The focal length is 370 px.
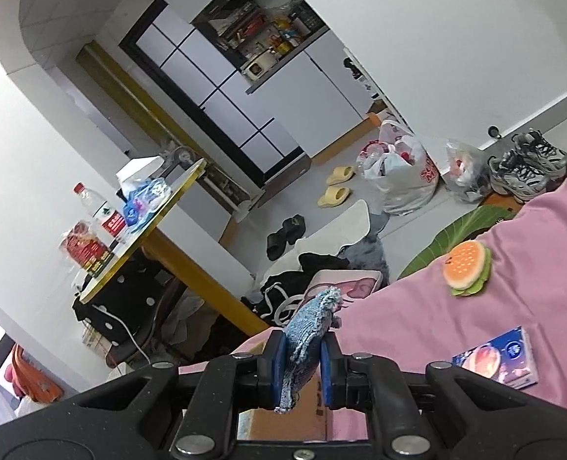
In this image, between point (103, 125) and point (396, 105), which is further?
point (103, 125)

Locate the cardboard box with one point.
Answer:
[293,418]

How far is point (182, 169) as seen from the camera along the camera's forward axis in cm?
291.6

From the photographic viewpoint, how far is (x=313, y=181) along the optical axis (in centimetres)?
248.8

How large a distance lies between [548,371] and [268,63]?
2455 millimetres

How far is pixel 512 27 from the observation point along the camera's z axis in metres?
0.909

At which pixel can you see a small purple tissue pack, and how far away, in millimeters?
[497,359], 243 millimeters

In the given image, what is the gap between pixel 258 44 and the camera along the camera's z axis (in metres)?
2.544

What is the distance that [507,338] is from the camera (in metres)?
0.250

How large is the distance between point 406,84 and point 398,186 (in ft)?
1.246

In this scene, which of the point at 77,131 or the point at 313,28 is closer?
the point at 77,131

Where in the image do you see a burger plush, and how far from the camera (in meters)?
[467,266], 0.329 meters

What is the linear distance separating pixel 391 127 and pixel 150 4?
2.456m

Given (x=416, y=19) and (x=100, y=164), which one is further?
(x=100, y=164)

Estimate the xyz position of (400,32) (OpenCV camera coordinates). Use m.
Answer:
(0.367, -0.646, 1.025)

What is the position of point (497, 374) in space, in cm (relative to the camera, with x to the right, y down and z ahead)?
(16.4, 11.0, 23.2)

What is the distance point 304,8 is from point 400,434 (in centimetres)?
269.7

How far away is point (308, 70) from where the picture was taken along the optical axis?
2.245 metres

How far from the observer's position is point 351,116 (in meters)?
2.380

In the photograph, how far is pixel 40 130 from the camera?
1393 millimetres
